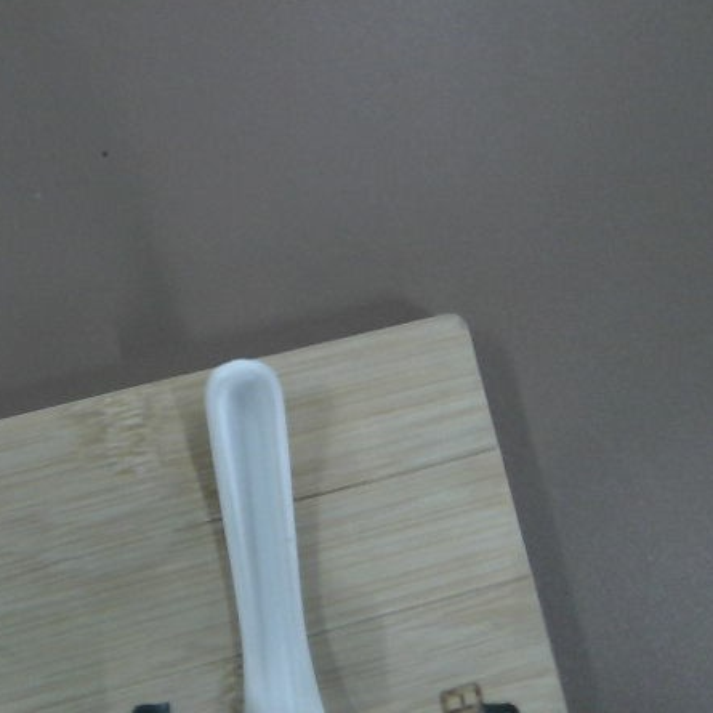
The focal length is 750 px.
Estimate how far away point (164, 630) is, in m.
0.168
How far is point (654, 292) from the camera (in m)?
0.199
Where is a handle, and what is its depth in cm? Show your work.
Position in the image: (261, 537)
Endpoints: (226, 542), (295, 534)
Apparent size = √((295 − 226)² + (542 − 534)²) = 69 px
Actual size ≈ 1.5 cm
Depth = focal length × actual size ÷ apparent size = 750 × 1.5 ÷ 69 = 16.3 cm
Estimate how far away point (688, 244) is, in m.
0.201
